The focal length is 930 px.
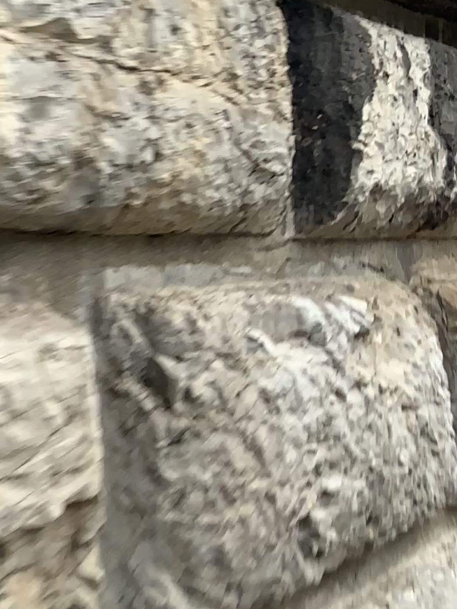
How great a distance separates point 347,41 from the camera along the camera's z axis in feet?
4.24

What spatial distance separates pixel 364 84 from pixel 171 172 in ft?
1.48

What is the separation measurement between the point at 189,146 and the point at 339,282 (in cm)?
41

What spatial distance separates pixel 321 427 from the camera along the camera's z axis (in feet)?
3.84

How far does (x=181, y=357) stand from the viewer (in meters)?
0.99

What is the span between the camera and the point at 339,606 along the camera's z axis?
50.4 inches

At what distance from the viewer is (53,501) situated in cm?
83

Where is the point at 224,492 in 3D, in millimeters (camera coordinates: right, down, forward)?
(-5, 199, 1021)

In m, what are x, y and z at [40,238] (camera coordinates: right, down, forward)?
(-0.20, -0.07, 0.97)

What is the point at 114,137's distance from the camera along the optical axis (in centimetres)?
91

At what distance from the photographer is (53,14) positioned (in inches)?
33.7

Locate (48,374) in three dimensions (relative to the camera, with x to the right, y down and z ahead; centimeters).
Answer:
(-16, 6, 83)

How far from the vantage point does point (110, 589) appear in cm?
96

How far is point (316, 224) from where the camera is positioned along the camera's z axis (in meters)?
1.33
